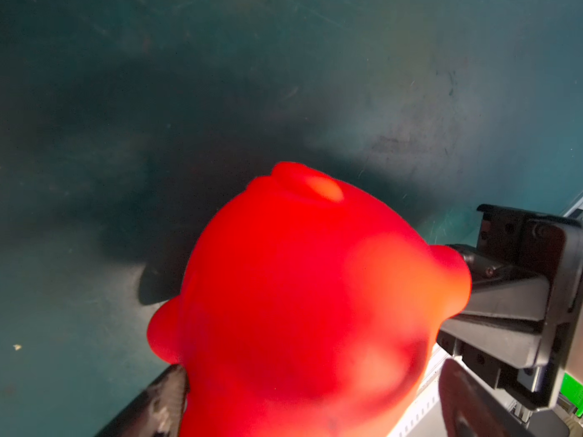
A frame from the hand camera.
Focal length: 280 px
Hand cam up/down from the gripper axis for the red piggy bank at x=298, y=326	up
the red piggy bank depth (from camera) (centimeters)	9
